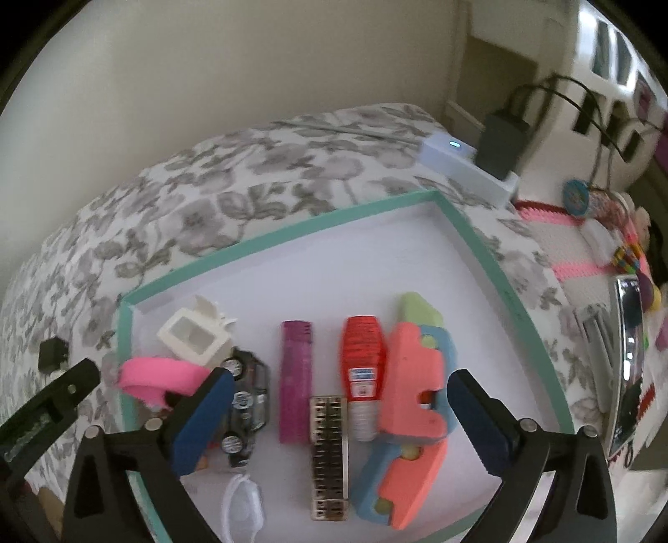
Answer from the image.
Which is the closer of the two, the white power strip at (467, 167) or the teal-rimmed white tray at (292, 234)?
The teal-rimmed white tray.
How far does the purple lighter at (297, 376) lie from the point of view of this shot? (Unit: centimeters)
Approximately 15.0 centimeters.
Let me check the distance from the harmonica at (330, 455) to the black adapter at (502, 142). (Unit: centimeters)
Approximately 28.5 centimeters.
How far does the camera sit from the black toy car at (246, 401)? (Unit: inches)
Approximately 5.0 inches.
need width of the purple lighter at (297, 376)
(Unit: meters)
Approximately 0.020 meters.
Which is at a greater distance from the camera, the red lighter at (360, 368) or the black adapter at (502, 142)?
The black adapter.
